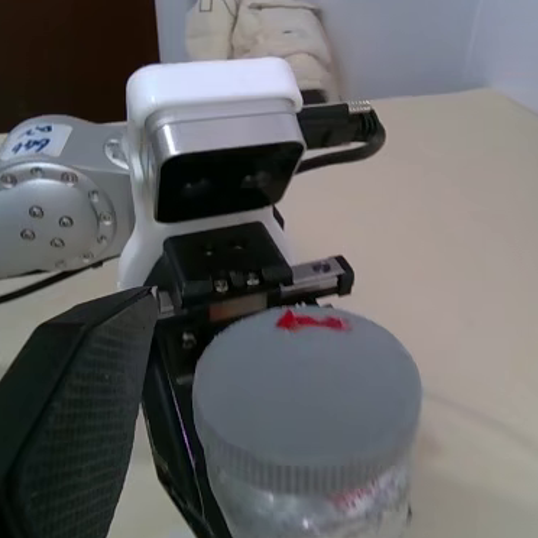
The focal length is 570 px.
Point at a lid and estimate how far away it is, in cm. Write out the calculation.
Pixel: (304, 386)
Endpoints: (193, 400), (420, 400)
Apparent span = 420 - 193 = 227 px
Real span: about 4.6 cm
Depth = focal length * real span / apparent span = 570 * 4.6 / 227 = 11.6 cm
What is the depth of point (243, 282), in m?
0.18
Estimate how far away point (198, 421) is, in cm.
11.4
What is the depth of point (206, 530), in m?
0.14
